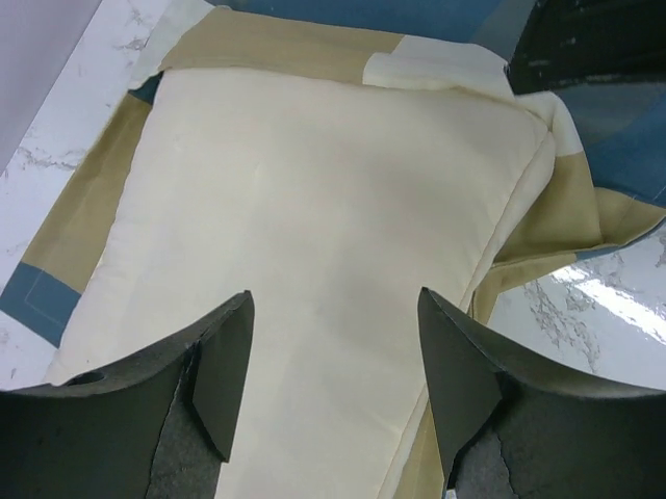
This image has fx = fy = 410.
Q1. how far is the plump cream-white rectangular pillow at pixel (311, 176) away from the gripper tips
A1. About 12 cm

